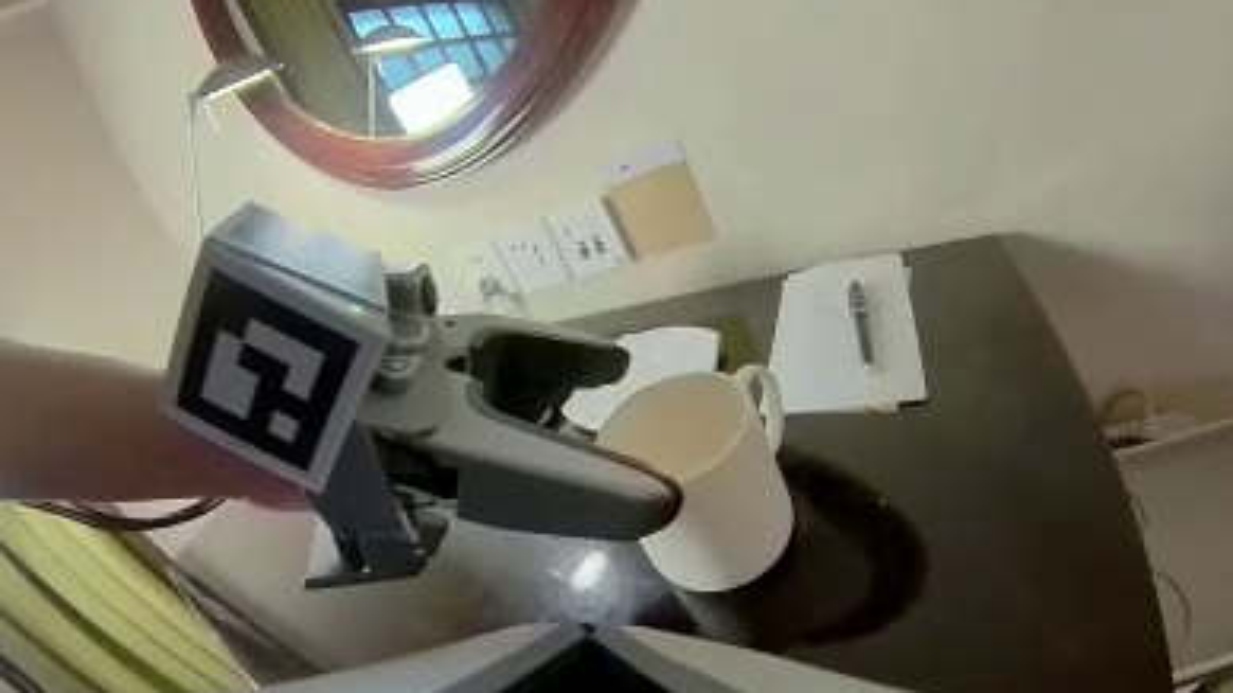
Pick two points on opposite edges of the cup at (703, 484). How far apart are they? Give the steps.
True size ≈ 11.5 cm
Edges: (674, 376), (731, 588)
Apparent size = sqrt((731 - 674)^2 + (588 - 376)^2) = 220 px
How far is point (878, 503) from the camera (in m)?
0.238
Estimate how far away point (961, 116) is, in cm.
33.1
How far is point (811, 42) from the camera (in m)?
0.353
